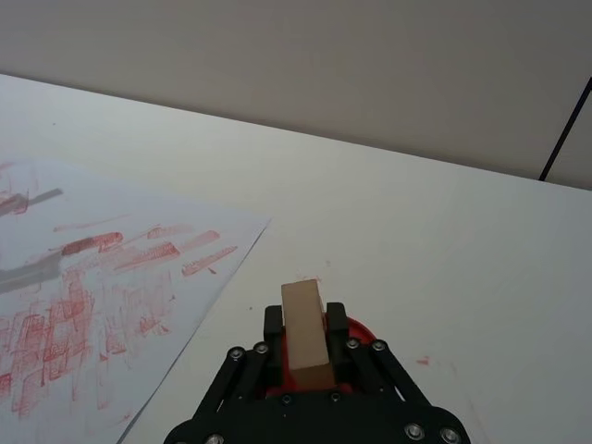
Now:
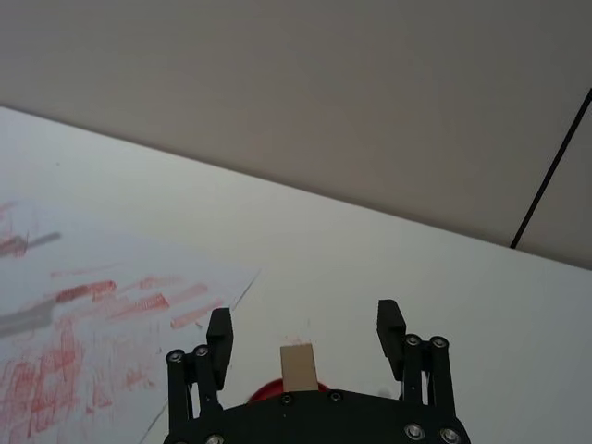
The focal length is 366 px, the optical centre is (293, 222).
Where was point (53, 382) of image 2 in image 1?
[63, 332]
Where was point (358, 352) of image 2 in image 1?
[382, 291]
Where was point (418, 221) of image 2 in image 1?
[438, 160]
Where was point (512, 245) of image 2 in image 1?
[541, 178]
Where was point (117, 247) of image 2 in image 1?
[122, 200]
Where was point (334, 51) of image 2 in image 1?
out of view
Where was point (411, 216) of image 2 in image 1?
[430, 155]
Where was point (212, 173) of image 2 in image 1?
[215, 124]
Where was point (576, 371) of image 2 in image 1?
out of view
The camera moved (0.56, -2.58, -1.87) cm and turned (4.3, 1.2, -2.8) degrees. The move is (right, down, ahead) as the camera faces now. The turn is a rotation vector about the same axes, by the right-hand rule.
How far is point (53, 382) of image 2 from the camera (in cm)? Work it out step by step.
Same point in image 1: (63, 332)
Lens distortion: small
With the camera's turn undone = (63, 332) rotated by (-4.3, -1.2, 2.8) degrees = (40, 352)
Shift in y = 352 - 382 = -30 px
Pixels from centre = 352 - 222 = 130 px
Depth = (focal length · move down - pixels from centre · move ahead) / shift = (366 · (-2.58) - 130 · (-1.87)) / (-30) = (-944.28 - (-243.1)) / (-30) = -701.18 / (-30) = 23.4 cm
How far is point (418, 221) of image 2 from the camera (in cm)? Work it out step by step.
Same point in image 1: (438, 160)
Lens distortion: small
With the camera's turn undone = (438, 160) rotated by (-4.3, -1.2, 2.8) degrees = (430, 195)
Shift in y = 195 - 221 = -26 px
Pixels from centre = 195 - 222 = -27 px
Depth = (focal length · move down - pixels from centre · move ahead) / shift = (366 · (-2.58) - (-27) · (-1.87)) / (-26) = (-944.28 - 50.49) / (-26) = -994.77 / (-26) = 38.3 cm
